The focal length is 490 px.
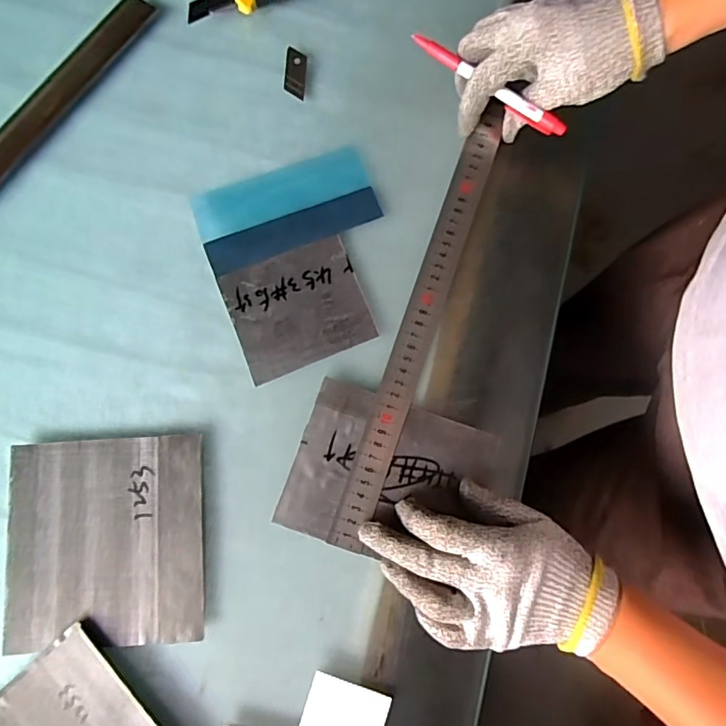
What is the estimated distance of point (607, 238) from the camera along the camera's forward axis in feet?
4.165

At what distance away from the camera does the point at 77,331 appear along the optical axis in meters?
0.389

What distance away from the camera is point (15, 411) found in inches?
14.85

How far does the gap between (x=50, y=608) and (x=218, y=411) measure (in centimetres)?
17.7

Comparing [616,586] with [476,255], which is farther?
[476,255]

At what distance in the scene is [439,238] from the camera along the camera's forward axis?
397 millimetres

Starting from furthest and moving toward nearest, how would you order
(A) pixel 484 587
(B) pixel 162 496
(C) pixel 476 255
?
(C) pixel 476 255 > (B) pixel 162 496 > (A) pixel 484 587

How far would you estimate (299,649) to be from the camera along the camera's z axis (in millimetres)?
357

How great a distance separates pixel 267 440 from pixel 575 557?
236 millimetres

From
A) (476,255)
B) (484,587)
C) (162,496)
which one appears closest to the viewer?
(484,587)

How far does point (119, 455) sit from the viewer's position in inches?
14.38

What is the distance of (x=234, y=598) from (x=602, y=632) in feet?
0.836

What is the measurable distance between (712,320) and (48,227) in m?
0.506

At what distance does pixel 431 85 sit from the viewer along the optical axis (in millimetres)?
423

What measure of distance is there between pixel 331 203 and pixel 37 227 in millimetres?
242

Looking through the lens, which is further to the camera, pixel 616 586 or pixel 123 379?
pixel 123 379

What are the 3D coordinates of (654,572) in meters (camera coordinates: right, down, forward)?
(0.261, 0.188, 0.440)

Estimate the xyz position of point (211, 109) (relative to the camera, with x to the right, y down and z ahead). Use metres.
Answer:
(-0.131, -0.220, 0.425)

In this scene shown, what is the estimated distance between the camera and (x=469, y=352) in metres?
0.391

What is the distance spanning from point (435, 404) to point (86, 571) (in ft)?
0.924

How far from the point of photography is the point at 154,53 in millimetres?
431

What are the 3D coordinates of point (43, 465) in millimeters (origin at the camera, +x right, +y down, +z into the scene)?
(-235, 75, 360)
